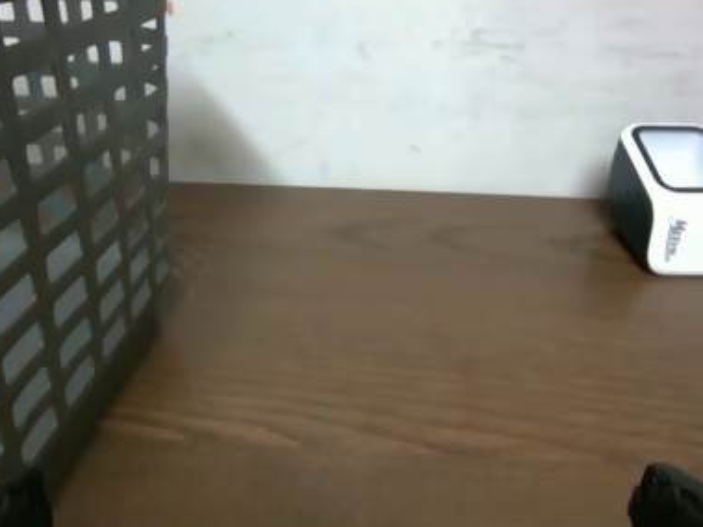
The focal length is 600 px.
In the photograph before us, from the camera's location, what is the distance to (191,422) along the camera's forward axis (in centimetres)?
33.2

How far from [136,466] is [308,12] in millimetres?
405

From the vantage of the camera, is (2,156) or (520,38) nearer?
(2,156)

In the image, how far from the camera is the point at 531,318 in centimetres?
43.0

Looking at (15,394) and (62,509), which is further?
(62,509)

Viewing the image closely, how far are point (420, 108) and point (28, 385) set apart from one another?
0.429 metres

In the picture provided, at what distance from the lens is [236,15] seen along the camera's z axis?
54.1 centimetres

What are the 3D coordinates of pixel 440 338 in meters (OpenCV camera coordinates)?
(0.060, 0.051, 0.408)

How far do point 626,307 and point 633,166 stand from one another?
12.4 cm

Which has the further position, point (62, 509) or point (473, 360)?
point (473, 360)

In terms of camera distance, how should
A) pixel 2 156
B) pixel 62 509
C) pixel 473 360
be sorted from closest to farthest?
pixel 2 156
pixel 62 509
pixel 473 360

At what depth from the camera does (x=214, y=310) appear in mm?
427

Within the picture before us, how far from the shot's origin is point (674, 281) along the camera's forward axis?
0.479 m

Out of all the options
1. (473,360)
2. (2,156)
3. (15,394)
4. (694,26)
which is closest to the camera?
(2,156)

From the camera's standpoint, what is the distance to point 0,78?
191mm

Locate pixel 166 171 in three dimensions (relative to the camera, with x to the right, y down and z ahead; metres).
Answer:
(-0.107, -0.053, 0.346)

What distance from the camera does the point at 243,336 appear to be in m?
0.402

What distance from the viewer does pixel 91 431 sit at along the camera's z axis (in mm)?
319

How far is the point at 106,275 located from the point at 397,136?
364mm

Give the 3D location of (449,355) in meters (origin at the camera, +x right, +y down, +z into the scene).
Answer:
(0.064, 0.060, 0.392)

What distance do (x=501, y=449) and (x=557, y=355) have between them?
3.89 inches

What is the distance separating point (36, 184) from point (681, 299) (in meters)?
0.440

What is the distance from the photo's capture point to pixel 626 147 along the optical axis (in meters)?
0.510
